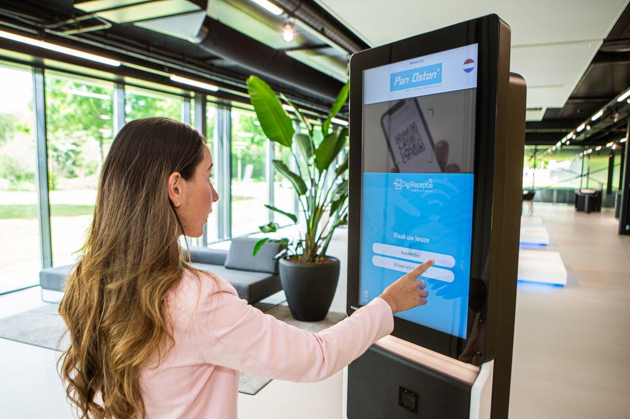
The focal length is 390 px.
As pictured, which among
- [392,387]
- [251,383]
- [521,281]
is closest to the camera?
[392,387]

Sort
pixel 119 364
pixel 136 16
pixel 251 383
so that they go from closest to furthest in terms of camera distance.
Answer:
1. pixel 119 364
2. pixel 251 383
3. pixel 136 16

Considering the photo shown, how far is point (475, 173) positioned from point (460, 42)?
39cm

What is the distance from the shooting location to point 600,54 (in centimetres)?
642

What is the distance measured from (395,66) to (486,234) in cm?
65

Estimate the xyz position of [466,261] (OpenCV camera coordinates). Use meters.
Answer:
(0.46, 0.16, 1.19)

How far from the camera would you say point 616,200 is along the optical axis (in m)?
13.0

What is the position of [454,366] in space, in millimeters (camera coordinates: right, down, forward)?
(463, 522, 1307)

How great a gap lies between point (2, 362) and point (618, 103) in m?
13.3

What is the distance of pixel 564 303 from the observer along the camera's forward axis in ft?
15.7

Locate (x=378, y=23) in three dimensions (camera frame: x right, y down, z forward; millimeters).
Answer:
(534, -1573, 3330)

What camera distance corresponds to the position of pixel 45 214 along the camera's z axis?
5332 mm

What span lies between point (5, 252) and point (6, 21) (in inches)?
112

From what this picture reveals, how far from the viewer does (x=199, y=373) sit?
916 mm

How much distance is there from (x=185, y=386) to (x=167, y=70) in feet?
19.6

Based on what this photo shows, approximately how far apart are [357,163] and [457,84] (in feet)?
1.54

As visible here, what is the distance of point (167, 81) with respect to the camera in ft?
21.2

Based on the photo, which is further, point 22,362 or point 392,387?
point 22,362

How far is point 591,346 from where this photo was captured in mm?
3574

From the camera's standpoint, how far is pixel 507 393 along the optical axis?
138 centimetres

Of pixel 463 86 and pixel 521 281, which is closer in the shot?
pixel 463 86

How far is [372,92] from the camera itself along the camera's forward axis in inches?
57.2

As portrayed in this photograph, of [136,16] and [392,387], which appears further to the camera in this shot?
[136,16]
